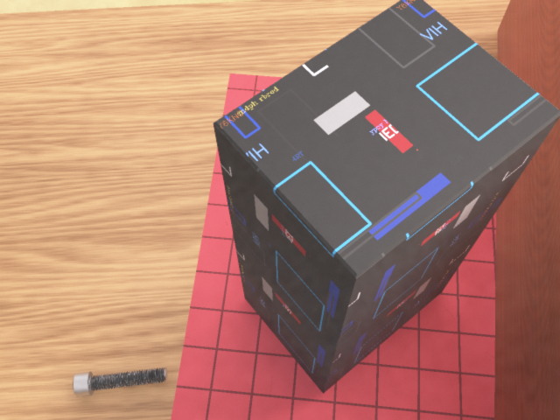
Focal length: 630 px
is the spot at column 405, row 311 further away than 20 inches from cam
no
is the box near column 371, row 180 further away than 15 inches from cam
no
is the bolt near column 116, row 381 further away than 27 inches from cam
no
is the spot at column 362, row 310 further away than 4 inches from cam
yes
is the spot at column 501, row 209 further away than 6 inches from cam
yes
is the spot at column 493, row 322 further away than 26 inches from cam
no
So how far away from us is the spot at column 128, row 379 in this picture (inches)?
12.7 inches
